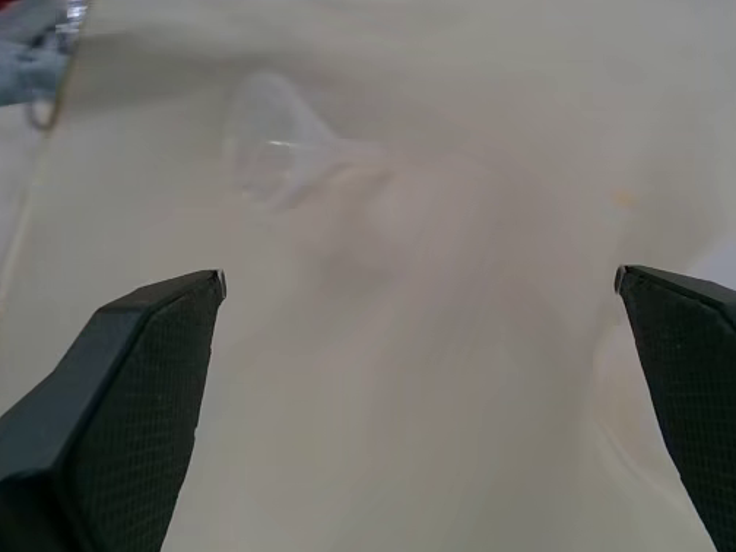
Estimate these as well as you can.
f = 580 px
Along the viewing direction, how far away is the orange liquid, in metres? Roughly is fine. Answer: I can't see the orange liquid here.
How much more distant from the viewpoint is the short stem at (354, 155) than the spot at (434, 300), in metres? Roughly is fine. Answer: 0.06 meters
